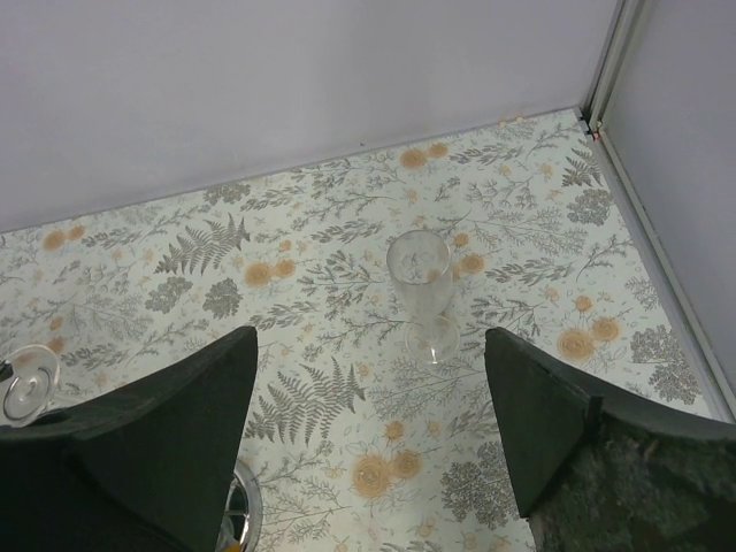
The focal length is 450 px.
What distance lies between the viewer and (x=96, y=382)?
615 mm

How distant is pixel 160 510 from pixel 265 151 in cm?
67.7

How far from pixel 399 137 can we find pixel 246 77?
0.243 metres

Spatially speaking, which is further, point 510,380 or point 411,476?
point 411,476

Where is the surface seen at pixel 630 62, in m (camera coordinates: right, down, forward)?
(0.349, -0.295, 0.600)

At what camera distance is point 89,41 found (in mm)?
515

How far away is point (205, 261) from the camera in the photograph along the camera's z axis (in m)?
0.674

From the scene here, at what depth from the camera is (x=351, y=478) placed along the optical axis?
0.506 m

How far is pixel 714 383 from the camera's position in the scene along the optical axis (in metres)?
0.508

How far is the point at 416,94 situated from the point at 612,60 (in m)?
0.267

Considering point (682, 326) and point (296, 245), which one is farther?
point (296, 245)

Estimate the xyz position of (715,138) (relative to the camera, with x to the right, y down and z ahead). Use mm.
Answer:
(366, -152, 474)

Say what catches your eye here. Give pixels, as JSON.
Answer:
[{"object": "clear flute glass", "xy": [420, 282]}]

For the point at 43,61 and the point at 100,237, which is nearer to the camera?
the point at 43,61

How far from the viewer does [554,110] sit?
27.27 inches

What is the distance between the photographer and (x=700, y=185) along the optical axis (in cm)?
51.3

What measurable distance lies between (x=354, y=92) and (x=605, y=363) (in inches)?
18.67

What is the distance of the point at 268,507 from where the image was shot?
50.7 centimetres
